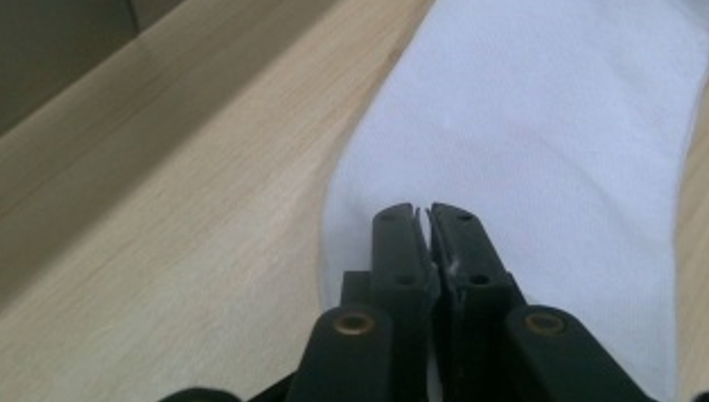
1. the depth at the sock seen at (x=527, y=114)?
Approximately 12.7cm
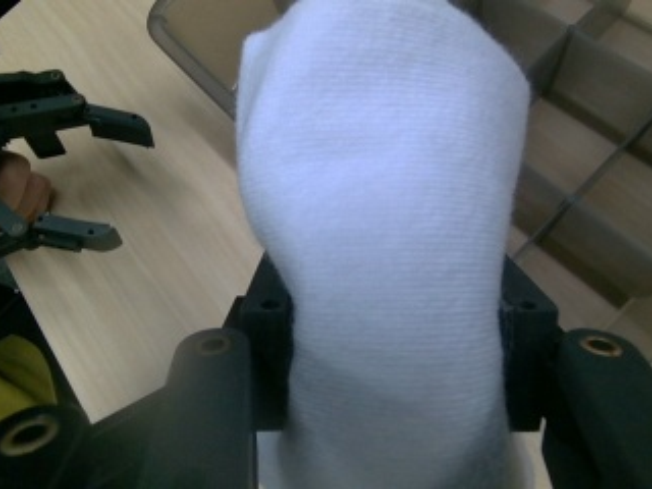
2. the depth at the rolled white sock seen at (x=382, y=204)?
Approximately 7.1cm
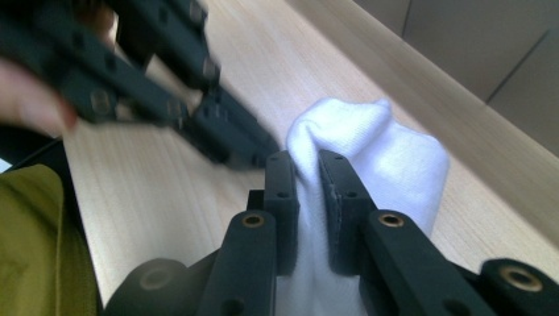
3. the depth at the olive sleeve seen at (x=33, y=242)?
Approximately 21.5cm
